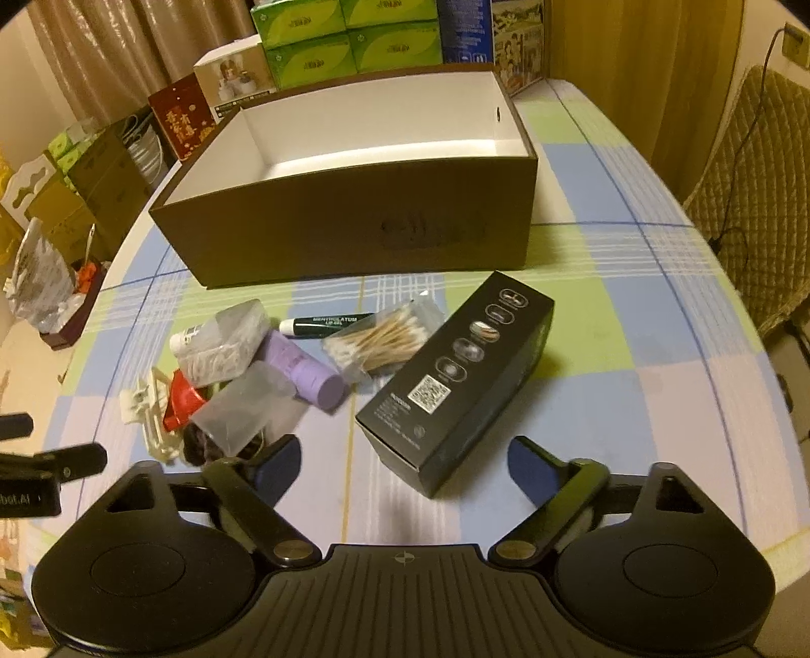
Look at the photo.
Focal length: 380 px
Which is the wider of the two in real life, the brown storage box located at (411, 170) or the purple tube? Return JSON.
Answer: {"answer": "brown storage box"}
Judging by the image, which way, down or up, should the purple tube go to reach the brown storage box located at (411, 170)? Return JSON.
Answer: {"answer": "up"}
Which vertical direction in the frame gets the black carton located at (426, 419) over to the brown storage box located at (411, 170)? Return JSON.
Answer: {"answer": "up"}
